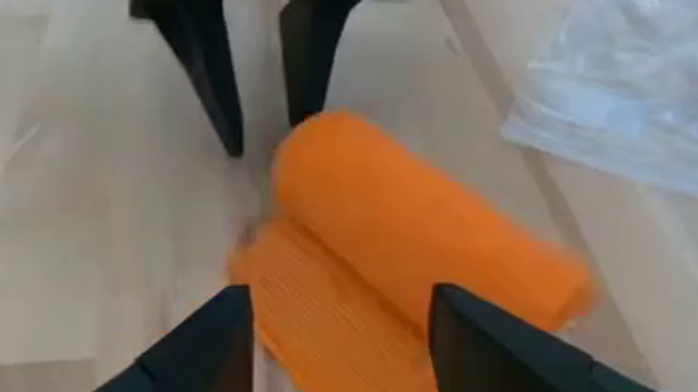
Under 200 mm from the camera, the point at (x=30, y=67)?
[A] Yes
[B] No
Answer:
[B]
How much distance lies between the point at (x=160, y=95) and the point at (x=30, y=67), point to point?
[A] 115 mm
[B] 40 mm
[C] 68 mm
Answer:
[C]
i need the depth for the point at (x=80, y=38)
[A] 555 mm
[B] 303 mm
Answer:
[B]
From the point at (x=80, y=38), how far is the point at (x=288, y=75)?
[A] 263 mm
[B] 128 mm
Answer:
[B]
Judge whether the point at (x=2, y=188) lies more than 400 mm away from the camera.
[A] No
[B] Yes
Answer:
[A]
